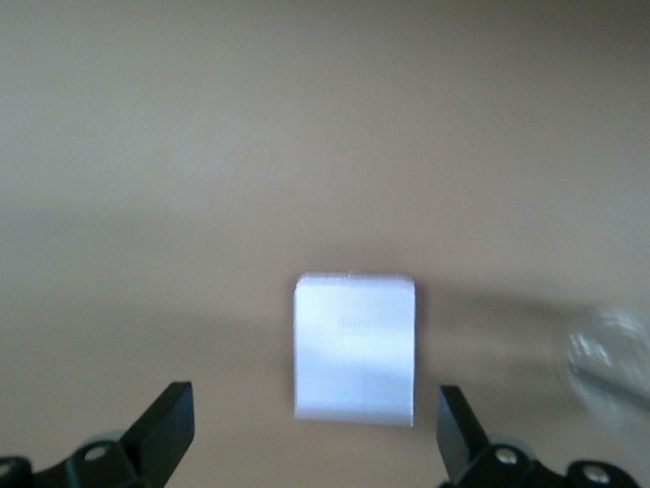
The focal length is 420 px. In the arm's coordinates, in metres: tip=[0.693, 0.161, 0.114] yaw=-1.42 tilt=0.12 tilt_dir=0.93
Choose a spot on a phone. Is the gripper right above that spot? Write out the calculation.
Phone: at (354, 349)
Going straight down, the gripper lands at: (342, 331)
Gap right in the picture ≈ 0.007 m
Gap up in the picture ≈ -0.011 m
Picture right, in the arm's axes = (cos(yaw), sin(yaw)) = (cos(-1.42), sin(-1.42)) = (0.150, -0.989)
Picture up, in the arm's axes = (-sin(yaw), cos(yaw)) = (0.989, 0.150)
Move = gap right × picture right + gap up × picture up = 0.007 × (0.150, -0.989) + (-0.011) × (0.989, 0.150) = (-0.010, -0.009) m
New position = tip + move = (0.693, 0.161) + (-0.010, -0.009) = (0.683, 0.152) m
Distance to move = √((-0.010)² + (-0.009)²) = 0.013 m
Lined up (within 0.02 m)? 0.013 < 0.02, so yes
